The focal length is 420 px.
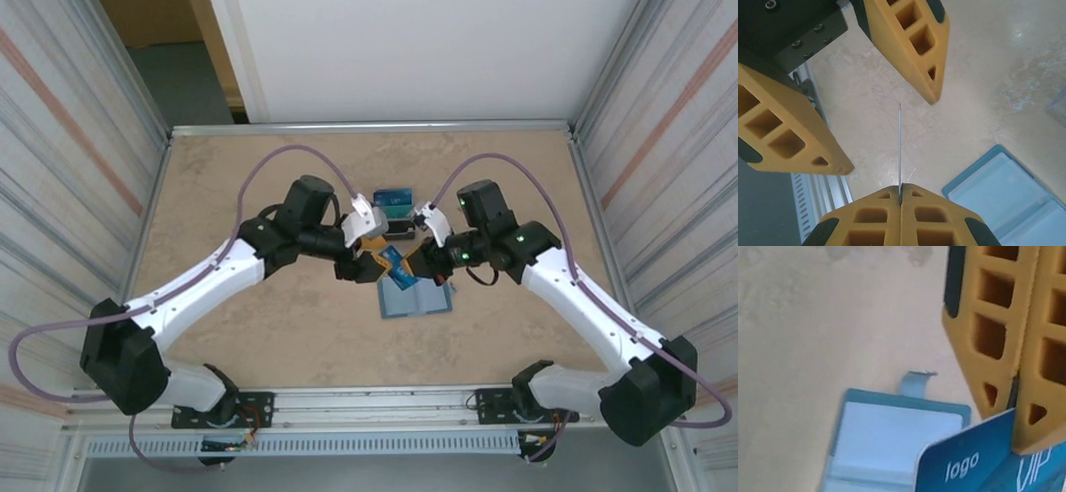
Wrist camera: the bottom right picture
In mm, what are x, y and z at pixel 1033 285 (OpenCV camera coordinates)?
(30, -19, 91)

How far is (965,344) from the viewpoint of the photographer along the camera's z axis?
10.8cm

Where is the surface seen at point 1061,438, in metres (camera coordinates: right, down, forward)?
(0.040, 0.017, 0.100)

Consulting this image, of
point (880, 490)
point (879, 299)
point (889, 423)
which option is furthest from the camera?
point (879, 299)

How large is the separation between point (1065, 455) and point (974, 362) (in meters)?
0.055

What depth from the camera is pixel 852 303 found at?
1.330 ft

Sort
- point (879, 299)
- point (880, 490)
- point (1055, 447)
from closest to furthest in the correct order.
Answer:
1. point (1055, 447)
2. point (880, 490)
3. point (879, 299)

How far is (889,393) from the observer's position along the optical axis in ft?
1.154

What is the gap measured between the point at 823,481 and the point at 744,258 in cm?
24.2

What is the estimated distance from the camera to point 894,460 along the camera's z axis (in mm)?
319

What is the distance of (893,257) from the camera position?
44.3 cm

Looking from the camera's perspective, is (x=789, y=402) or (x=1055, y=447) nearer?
(x=1055, y=447)

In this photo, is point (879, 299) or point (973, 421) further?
point (879, 299)

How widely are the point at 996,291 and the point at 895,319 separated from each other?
29.7cm

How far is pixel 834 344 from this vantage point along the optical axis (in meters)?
0.379

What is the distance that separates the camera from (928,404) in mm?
348

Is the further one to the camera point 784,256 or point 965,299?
point 784,256

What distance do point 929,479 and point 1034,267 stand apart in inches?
2.00

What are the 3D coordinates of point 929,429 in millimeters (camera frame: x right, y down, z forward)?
(23, 48, 334)

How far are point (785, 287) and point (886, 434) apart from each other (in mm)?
180

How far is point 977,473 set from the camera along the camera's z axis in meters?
0.096

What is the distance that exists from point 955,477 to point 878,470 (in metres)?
0.233

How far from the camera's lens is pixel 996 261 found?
96 millimetres
